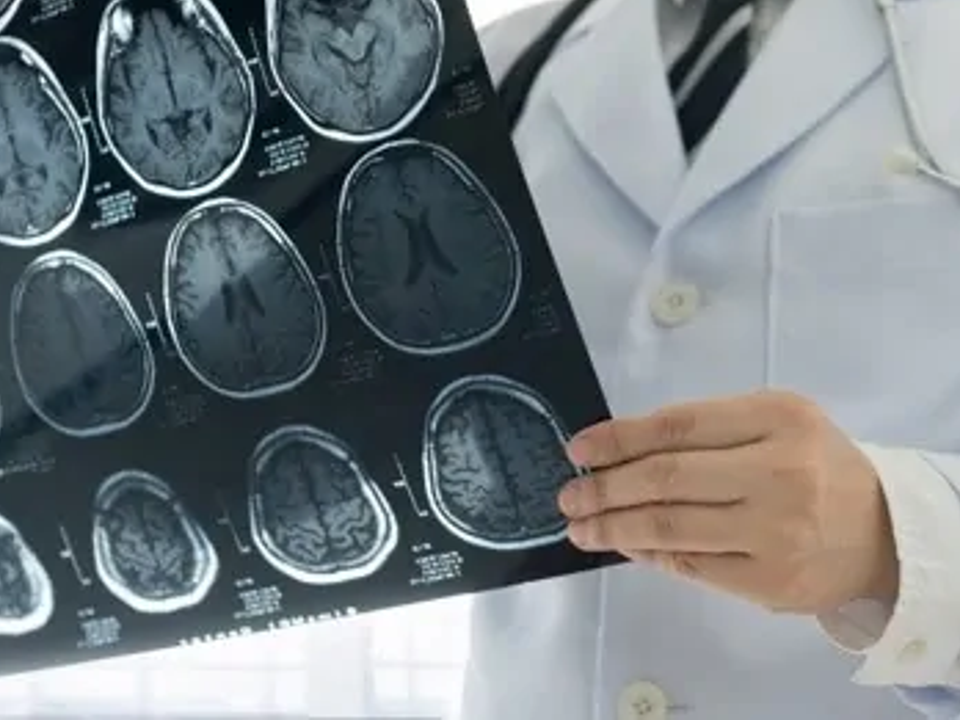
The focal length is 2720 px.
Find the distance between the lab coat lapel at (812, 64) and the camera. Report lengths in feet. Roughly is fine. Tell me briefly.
I'd estimate 4 feet.
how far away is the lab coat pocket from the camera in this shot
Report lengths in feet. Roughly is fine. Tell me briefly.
It's about 4 feet away.
